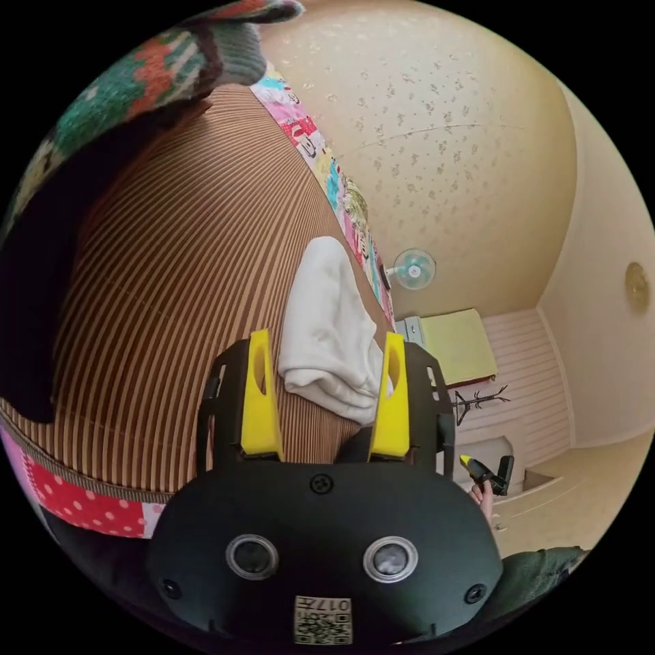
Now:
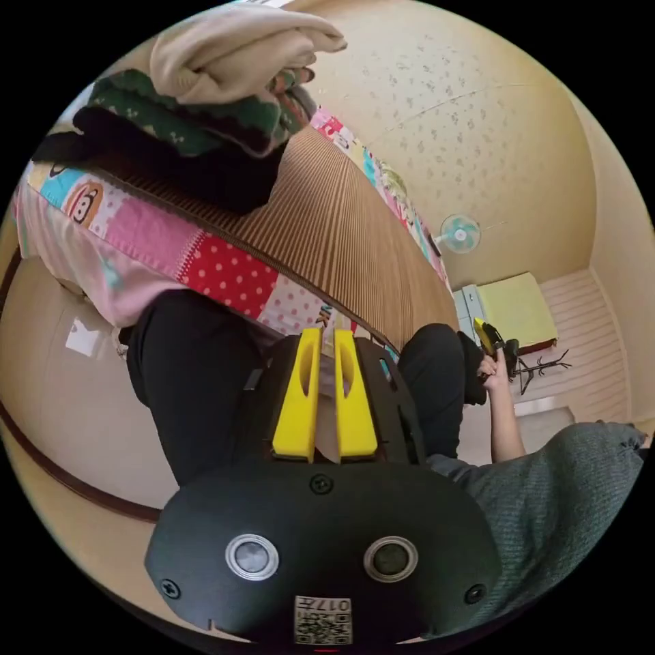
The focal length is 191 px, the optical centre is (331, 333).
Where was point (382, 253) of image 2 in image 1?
hidden
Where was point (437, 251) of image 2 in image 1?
[386, 285]
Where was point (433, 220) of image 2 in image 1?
[389, 251]
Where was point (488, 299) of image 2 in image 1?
[430, 332]
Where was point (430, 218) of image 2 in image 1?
[386, 249]
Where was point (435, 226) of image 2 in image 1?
[390, 257]
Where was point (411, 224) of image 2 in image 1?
[366, 258]
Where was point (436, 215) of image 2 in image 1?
[393, 246]
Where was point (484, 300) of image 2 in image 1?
[426, 333]
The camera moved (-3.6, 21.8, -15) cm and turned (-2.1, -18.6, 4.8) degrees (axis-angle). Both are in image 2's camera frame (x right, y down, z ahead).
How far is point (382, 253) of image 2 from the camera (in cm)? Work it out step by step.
Match in image 1: hidden, so can't triangulate
Depth ≈ 58.2 cm
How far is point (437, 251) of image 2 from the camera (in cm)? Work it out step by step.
Match in image 1: (386, 285)
Lens distortion: too large to triangulate
Depth ≈ 157.7 cm
